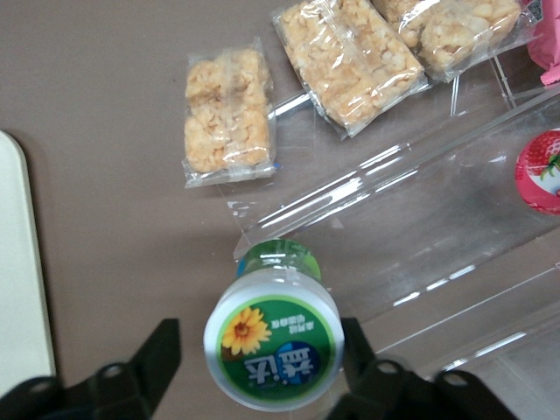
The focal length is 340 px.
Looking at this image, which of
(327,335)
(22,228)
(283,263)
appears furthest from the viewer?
(22,228)

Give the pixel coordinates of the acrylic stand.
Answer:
(420,255)

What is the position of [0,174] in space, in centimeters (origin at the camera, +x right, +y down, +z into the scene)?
(-25.0, -3.2, 29.4)

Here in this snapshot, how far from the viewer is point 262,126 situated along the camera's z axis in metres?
0.23

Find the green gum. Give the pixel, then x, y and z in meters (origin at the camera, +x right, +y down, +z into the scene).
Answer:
(274, 338), at (-0.004, 0.050, 0.132)

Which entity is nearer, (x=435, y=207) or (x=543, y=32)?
(x=543, y=32)

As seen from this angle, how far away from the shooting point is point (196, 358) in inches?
12.30

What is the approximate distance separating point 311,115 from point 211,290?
0.581ft

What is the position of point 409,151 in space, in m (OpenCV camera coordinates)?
(0.107, -0.050, 0.286)

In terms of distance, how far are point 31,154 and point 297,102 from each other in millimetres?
237

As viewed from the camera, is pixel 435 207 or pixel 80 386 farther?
pixel 435 207

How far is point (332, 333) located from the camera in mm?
131

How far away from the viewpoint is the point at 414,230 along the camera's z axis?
295 mm

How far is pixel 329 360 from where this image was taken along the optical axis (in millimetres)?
131

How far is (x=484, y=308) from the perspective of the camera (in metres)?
0.30

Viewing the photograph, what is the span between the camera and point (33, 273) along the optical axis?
304mm

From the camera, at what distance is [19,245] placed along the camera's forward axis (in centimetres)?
30.2

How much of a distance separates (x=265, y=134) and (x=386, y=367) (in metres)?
0.17

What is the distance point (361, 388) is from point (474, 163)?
257mm
